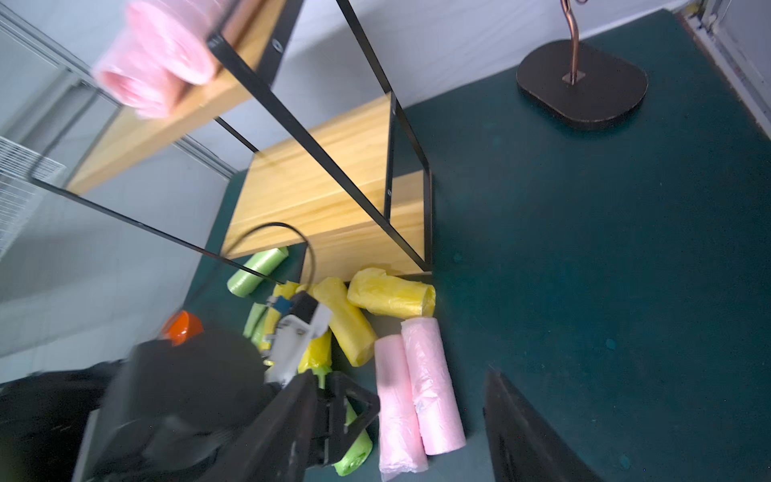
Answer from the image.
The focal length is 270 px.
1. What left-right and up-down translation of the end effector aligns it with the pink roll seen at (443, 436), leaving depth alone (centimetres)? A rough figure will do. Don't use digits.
Right by five centimetres, down by twenty-four centimetres.
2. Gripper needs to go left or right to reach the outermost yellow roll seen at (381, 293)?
Left.
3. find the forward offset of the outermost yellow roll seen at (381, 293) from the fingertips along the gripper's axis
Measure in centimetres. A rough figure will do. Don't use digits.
Twenty-seven centimetres.
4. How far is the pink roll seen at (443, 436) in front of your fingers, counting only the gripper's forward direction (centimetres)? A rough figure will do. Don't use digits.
Twelve centimetres.
